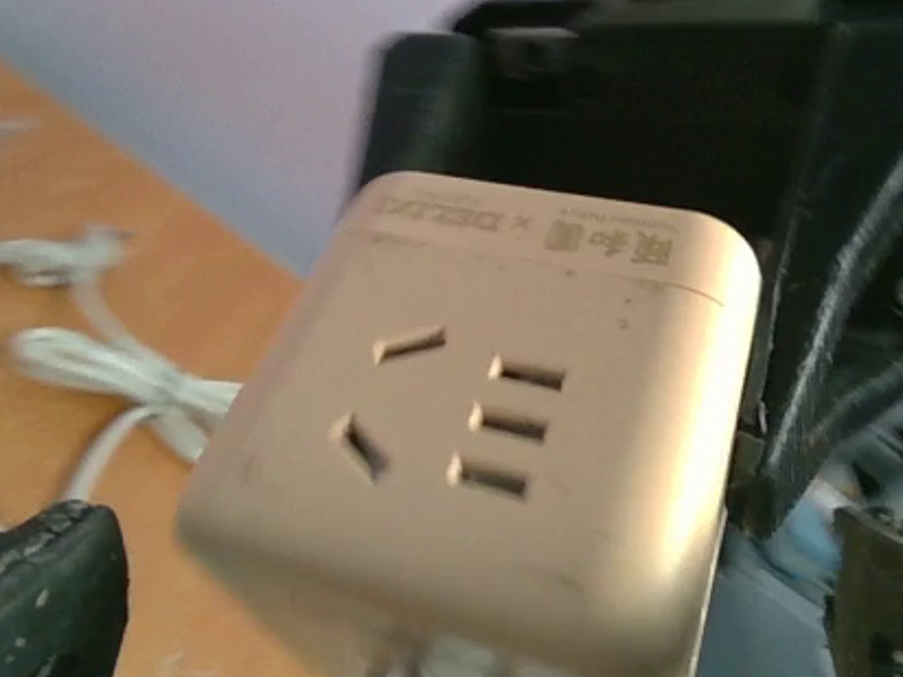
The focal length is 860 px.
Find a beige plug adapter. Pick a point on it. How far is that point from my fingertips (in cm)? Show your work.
Where the fingertips would meet: at (472, 551), depth ≈ 9.5 cm
Beige plug adapter: at (461, 483), depth ≈ 8.7 cm
Ahead = object depth - fingertip depth = 8.7 - 9.5 = -0.8 cm
Right of the fingertips ≈ -0.1 cm
Down from the fingertips ≈ -1.0 cm
Distance = sqrt(ahead^2 + right^2 + down^2) = sqrt((-0.8)^2 + (-0.1)^2 + (-1.0)^2) = 1.3 cm
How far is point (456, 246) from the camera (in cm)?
10.9
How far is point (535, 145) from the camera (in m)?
0.17
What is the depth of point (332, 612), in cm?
8.9
